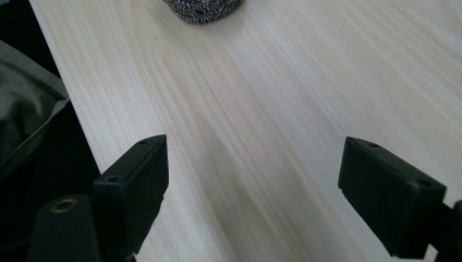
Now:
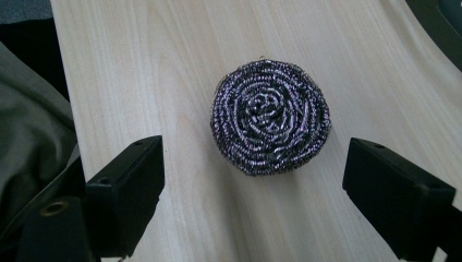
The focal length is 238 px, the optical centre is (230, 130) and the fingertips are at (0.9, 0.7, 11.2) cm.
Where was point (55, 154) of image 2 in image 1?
[35, 111]
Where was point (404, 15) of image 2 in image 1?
out of view
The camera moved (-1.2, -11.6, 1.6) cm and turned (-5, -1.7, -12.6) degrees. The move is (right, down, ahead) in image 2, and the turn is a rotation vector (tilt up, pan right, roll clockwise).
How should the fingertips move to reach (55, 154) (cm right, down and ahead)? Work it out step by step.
In image 1: (35, 111)
Lens distortion: small
Corrected for the turn = (35, 111) rotated by (5, 1.7, 12.6) degrees = (54, 49)
Parallax in y = 49 - 154 = -105 px
Pixels from centre = 49 - 130 = -81 px
Depth = (focal length * move down - pixels from centre * move ahead) / parallax = (238 * (-11.6) - (-81) * 1.6) / (-105) = (-2760.8 - (-129.6)) / (-105) = -2631.2 / (-105) = 25.1 cm
Right of the camera ≈ -18.8 cm
Down from the camera ≈ 2.5 cm
Offset = (right, down, depth) - fingertips = (-18.8, 2.5, 25.1) - (0.9, 0.7, 11.2) = (-19.7, 1.8, 13.9) cm
If I closed now, would that point be between the fingertips? no
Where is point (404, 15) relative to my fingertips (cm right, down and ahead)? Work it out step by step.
In image 1: out of view, so can't triangulate
Depth ≈ 15.5 cm
Right of the camera ≈ 11.5 cm
Down from the camera ≈ -7.6 cm
Offset = (right, down, depth) - fingertips = (11.5, -7.6, 15.5) - (0.9, 0.7, 11.2) = (10.6, -8.3, 4.3) cm
If I closed now, would that point be between the fingertips? no
